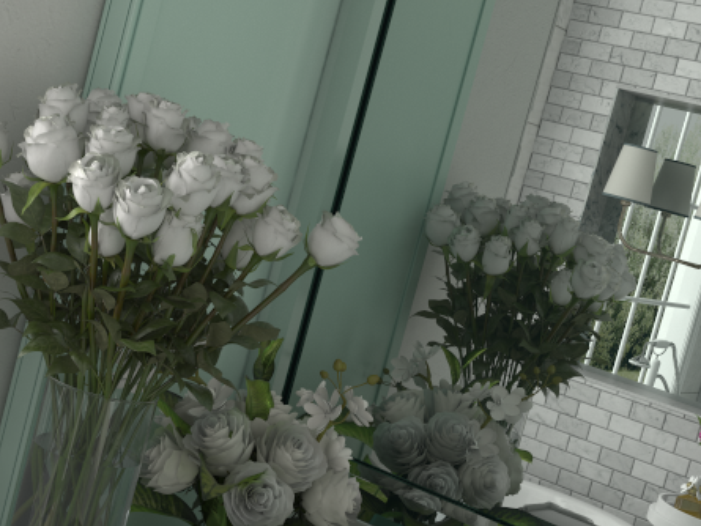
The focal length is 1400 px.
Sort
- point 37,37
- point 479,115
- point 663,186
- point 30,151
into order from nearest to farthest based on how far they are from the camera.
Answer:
point 30,151 → point 37,37 → point 663,186 → point 479,115

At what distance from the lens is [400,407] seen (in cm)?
198

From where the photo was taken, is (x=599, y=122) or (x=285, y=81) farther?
(x=285, y=81)

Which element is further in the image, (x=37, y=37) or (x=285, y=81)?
(x=285, y=81)

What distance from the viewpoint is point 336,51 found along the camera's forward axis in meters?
2.06

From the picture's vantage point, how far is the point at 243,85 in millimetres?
1934

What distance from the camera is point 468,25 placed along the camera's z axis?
1965 millimetres

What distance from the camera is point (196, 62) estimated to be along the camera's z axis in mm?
1841

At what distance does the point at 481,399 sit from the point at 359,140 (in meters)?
0.42

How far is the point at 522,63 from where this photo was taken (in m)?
1.92

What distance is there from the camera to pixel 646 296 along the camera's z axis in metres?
1.80

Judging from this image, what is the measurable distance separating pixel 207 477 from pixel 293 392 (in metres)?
0.45

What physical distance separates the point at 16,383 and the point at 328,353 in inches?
18.8

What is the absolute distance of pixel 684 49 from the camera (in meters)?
1.80

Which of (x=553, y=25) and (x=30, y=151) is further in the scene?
(x=553, y=25)

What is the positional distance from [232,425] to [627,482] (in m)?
0.51

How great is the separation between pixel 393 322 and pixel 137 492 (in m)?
0.44

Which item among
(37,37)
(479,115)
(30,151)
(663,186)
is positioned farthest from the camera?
(479,115)

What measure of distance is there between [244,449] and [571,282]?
1.60ft

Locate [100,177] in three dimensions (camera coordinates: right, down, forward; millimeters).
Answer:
(-253, -87, 1399)

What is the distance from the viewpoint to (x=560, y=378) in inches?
73.0

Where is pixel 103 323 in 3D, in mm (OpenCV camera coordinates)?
(-270, 66, 1512)

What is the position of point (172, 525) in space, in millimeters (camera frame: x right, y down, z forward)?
(-265, 391, 2072)
